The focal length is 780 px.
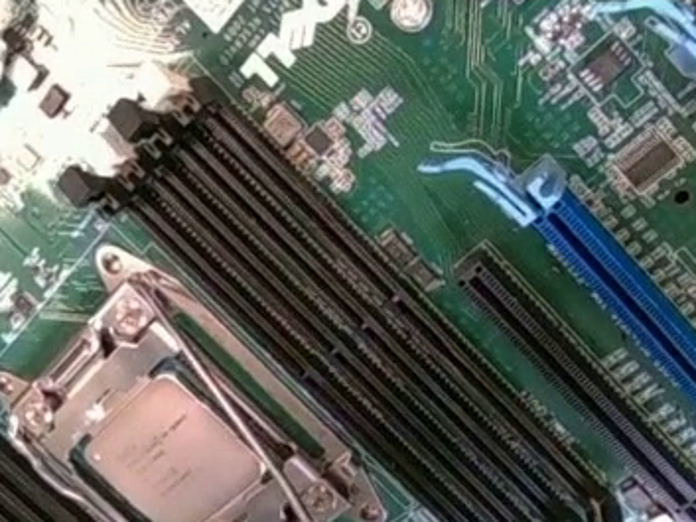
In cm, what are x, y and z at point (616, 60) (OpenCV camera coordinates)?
(5.2, -3.9, 16.1)

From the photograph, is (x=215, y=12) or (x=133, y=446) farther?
(x=133, y=446)

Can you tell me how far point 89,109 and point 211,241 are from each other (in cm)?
4.3

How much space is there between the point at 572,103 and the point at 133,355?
0.393 feet

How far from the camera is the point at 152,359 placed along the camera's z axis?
0.643 feet

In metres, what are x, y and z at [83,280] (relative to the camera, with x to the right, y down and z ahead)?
(-0.070, 0.005, 0.202)

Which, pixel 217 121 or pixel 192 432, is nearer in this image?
pixel 217 121

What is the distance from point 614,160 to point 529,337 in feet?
0.134

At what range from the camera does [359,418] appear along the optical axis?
193 mm

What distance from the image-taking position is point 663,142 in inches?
6.48

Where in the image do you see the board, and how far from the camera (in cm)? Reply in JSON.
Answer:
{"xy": [18, 52], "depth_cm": 18.4}

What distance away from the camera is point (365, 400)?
0.195 m

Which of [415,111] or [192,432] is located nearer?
[415,111]

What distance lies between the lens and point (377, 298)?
183 mm

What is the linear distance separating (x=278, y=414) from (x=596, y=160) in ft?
0.322

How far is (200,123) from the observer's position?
18.0cm

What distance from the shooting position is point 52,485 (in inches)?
8.71

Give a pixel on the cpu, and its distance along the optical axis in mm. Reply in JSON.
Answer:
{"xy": [180, 459], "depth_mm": 204}

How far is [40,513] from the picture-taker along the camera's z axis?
0.227 metres
